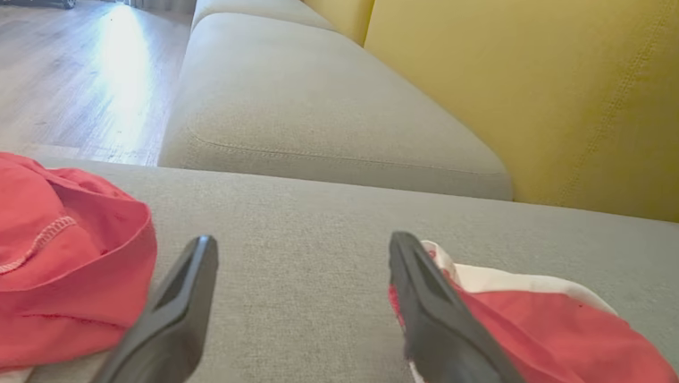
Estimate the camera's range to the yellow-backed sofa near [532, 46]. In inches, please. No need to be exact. 32
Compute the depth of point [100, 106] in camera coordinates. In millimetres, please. 1453
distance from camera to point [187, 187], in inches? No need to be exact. 15
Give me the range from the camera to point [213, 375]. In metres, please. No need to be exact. 0.22
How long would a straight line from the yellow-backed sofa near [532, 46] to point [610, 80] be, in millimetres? 182
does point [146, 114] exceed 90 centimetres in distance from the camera Yes
